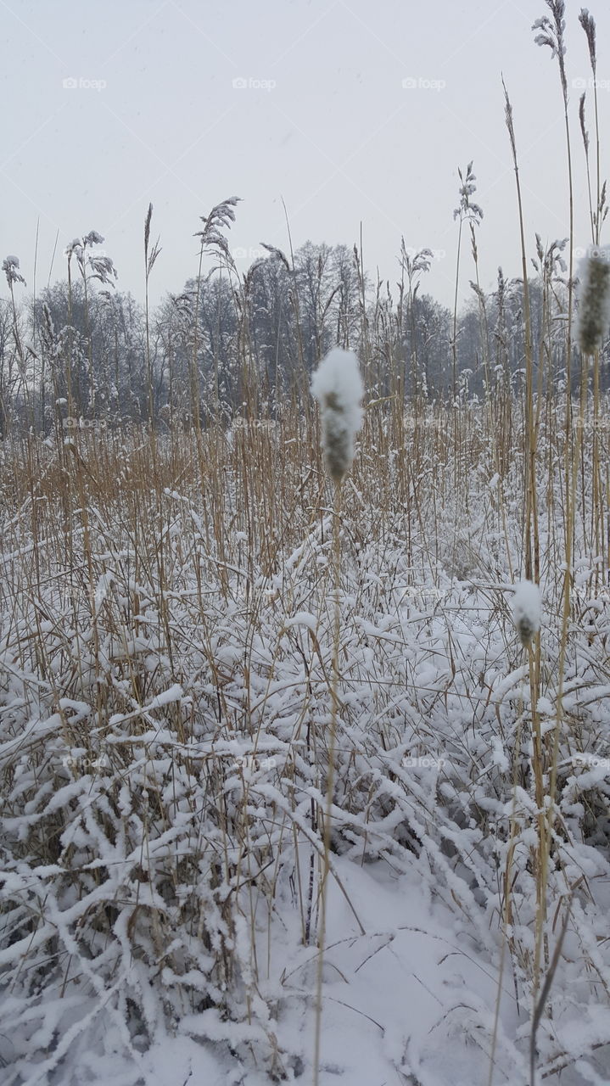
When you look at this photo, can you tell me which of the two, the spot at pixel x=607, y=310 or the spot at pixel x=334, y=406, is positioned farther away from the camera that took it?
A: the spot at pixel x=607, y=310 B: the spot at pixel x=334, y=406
A

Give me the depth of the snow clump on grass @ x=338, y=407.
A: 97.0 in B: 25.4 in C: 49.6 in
B

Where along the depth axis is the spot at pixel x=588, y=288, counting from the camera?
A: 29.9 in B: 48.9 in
A

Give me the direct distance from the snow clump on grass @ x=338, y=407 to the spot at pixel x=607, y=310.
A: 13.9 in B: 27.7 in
A

